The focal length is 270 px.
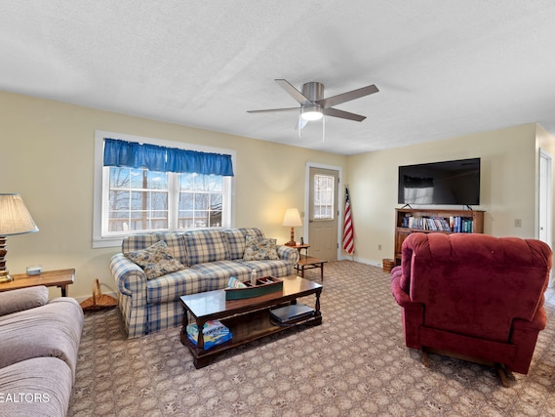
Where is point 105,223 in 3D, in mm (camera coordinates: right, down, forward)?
(-2265, 193, 3499)

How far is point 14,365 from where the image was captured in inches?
50.4

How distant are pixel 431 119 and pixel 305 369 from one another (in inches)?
137

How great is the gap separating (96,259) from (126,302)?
1.10 m

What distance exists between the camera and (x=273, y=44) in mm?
1975

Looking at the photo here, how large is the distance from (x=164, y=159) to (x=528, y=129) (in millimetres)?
5130

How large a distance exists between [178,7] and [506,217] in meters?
4.85

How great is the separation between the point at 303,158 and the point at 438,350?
4.04 m

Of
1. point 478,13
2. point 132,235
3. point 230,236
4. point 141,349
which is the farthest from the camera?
point 230,236

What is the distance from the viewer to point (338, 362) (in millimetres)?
2179

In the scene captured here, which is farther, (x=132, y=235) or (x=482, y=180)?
(x=482, y=180)

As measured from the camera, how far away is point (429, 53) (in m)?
2.10

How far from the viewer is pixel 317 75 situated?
95.5 inches

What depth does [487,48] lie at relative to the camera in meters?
2.03

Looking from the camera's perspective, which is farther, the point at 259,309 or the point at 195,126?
the point at 195,126

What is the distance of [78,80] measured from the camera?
2569 mm

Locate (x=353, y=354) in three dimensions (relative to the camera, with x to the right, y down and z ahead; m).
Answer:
(0.64, 1.24, 2.30)

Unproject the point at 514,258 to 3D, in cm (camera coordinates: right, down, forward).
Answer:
(153, 32, 177)

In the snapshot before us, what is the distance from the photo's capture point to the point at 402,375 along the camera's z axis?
203 cm

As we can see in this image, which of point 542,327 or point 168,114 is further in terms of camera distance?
point 168,114

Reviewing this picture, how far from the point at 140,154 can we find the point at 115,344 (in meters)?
2.33

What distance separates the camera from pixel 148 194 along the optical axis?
3.82 metres

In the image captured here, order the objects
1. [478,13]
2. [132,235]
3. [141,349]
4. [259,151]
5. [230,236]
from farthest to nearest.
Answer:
1. [259,151]
2. [230,236]
3. [132,235]
4. [141,349]
5. [478,13]
